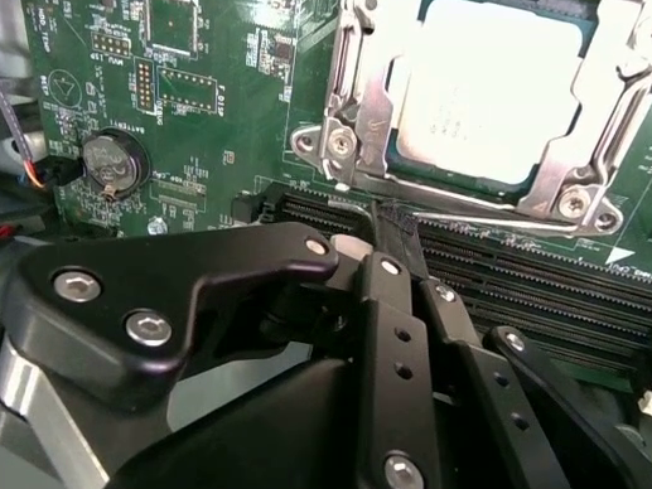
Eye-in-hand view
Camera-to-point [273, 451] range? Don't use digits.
seven centimetres
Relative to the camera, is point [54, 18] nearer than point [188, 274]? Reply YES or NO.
NO
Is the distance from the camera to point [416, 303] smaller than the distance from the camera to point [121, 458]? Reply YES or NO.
NO
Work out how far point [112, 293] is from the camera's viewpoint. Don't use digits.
eight centimetres
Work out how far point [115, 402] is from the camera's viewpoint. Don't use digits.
seven centimetres
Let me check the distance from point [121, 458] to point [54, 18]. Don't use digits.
fifteen centimetres
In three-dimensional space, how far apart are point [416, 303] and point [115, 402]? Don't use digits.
eight centimetres
